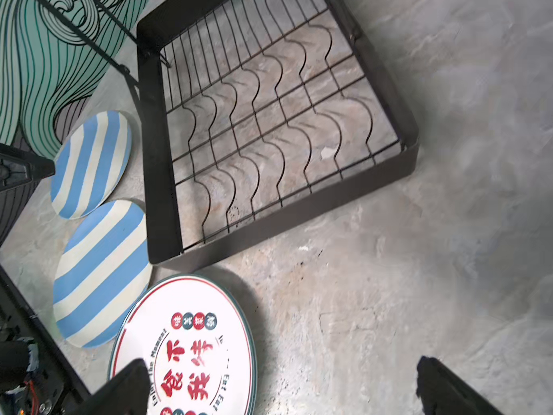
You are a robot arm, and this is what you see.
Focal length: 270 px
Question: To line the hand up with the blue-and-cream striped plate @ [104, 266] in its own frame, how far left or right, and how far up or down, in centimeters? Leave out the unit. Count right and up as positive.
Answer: (-26.5, -15.2)

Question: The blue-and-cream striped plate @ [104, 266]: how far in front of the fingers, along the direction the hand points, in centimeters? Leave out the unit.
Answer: 27.0

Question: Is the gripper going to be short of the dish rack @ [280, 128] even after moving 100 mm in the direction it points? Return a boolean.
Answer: True

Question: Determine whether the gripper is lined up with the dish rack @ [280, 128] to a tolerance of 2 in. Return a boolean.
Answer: True

